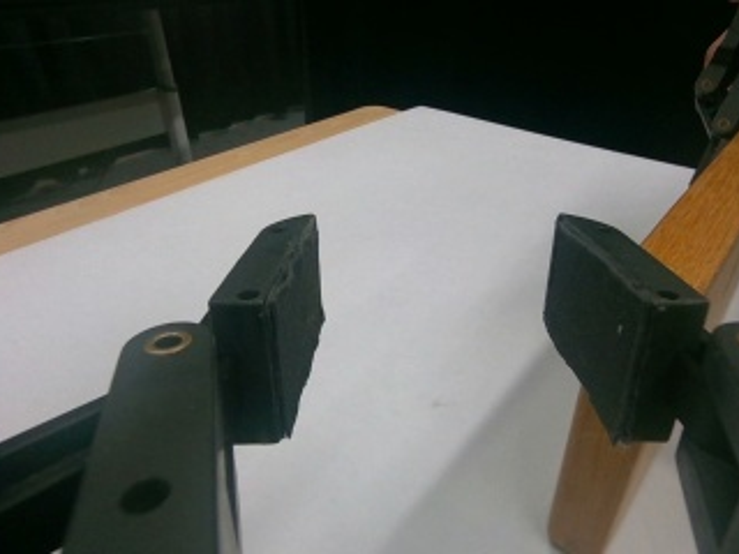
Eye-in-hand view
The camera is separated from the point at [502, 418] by 0.231 metres.
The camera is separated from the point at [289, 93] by 2.437 metres.
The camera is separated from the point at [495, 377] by 0.253 metres.
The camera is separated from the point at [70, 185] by 1.809 metres.
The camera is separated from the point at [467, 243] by 0.364 metres.
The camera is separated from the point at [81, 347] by 0.275 metres.
